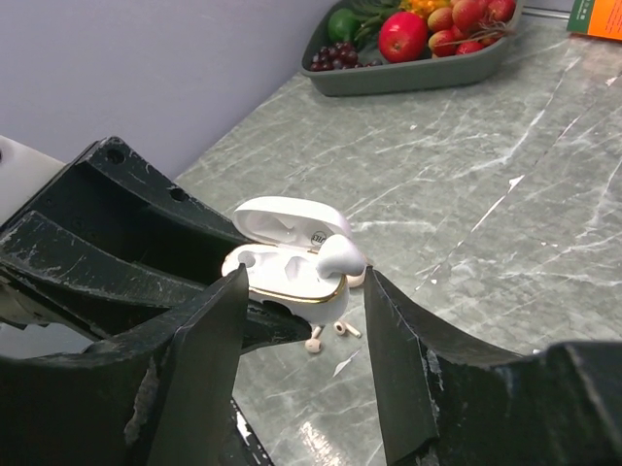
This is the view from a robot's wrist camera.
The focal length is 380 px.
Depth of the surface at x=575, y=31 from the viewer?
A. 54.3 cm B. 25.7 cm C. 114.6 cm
A. 54.3 cm
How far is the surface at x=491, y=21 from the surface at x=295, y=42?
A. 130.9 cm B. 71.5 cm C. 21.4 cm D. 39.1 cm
D. 39.1 cm
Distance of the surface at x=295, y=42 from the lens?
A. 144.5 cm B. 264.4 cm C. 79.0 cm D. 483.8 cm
C. 79.0 cm
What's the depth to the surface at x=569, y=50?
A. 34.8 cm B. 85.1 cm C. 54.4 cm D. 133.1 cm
C. 54.4 cm
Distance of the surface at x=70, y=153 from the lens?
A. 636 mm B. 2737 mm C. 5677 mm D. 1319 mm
A. 636 mm
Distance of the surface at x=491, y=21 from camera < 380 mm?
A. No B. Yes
A. No
